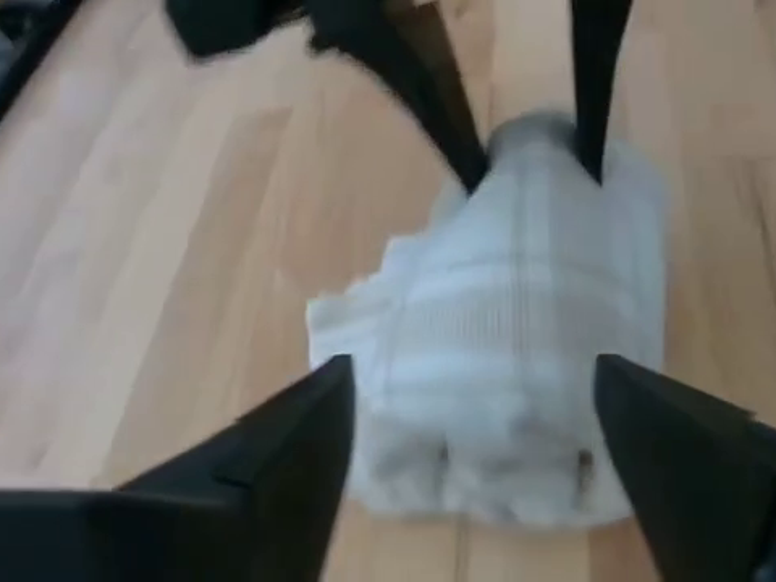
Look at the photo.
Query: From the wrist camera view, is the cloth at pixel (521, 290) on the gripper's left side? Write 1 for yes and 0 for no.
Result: 0
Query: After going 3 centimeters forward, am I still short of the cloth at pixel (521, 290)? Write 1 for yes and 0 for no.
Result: 1
